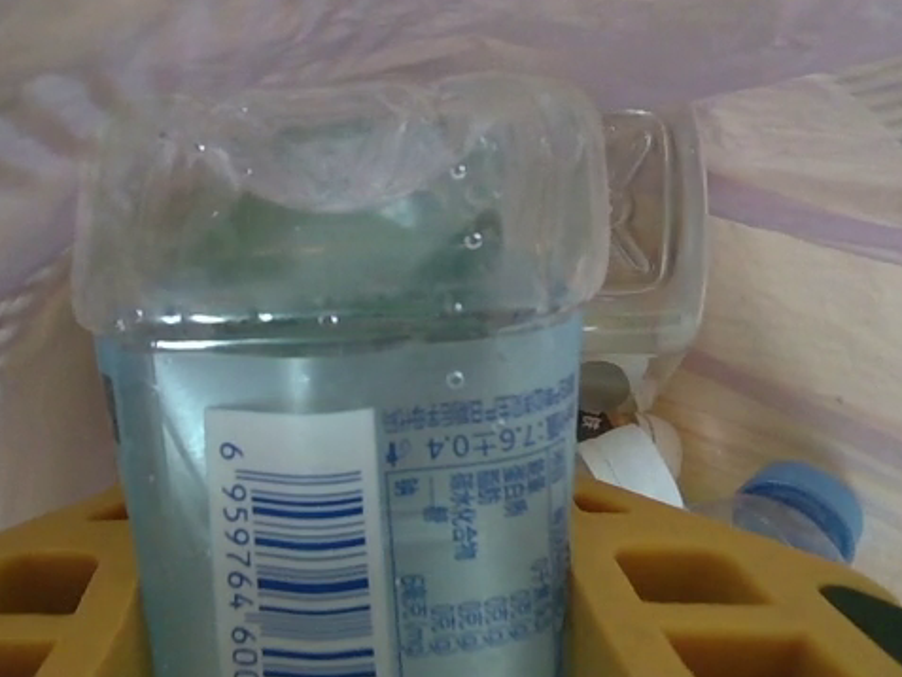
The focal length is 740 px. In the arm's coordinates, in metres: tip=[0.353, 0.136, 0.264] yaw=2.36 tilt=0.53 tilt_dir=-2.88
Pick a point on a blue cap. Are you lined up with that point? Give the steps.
Blue cap: at (798, 485)
Where the gripper would land: (354, 508)
Offset right in the image ≈ 0.159 m
Offset up in the image ≈ -0.037 m (measured in the arm's xy plane; from this camera angle, the point appears above the landing spot)
Image right, in the arm's axes = (cos(yaw), sin(yaw)) = (cos(2.36), sin(2.36)) = (-0.710, 0.704)
Image up, in the arm's axes = (-sin(yaw), cos(yaw)) = (-0.704, -0.710)
Move = offset right × image right + offset up × image up = 0.159 × (-0.710, 0.704) + (-0.037) × (-0.704, -0.710) = (-0.087, 0.138) m
New position = tip + move = (0.353, 0.136) + (-0.087, 0.138) = (0.266, 0.274) m
Distance to move = √((-0.087)² + 0.138²) = 0.163 m
Lined up (within 0.02 m)? 0.163 ≥ 0.02, so no
